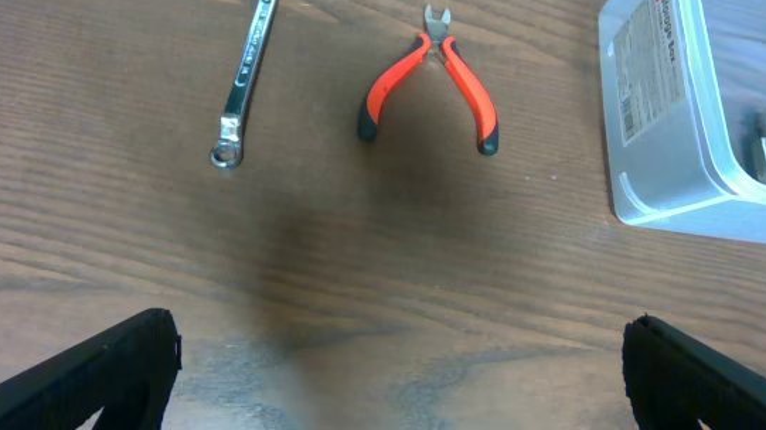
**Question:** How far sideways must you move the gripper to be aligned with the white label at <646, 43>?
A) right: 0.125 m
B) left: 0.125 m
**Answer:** A

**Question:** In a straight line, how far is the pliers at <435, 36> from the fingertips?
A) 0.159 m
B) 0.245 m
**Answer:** B

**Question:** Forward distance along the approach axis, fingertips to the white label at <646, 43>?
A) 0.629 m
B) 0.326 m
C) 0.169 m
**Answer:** C

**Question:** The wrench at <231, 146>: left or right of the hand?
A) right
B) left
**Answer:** B

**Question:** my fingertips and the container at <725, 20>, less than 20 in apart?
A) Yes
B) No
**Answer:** A

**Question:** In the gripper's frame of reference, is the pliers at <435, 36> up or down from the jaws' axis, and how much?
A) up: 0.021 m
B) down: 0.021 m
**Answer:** A

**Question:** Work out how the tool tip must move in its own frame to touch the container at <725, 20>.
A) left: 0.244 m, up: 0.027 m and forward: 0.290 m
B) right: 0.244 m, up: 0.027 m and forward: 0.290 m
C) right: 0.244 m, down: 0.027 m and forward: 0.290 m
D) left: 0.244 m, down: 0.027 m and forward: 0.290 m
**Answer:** B

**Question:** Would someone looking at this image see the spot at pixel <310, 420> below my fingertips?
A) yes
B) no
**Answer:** A

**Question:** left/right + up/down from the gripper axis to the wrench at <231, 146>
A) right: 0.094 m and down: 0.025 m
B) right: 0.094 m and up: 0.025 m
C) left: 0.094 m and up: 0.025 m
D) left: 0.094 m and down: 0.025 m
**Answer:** D

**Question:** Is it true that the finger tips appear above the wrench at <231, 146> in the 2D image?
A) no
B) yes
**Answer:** A

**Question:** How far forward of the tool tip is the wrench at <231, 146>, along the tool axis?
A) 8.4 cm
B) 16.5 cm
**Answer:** B

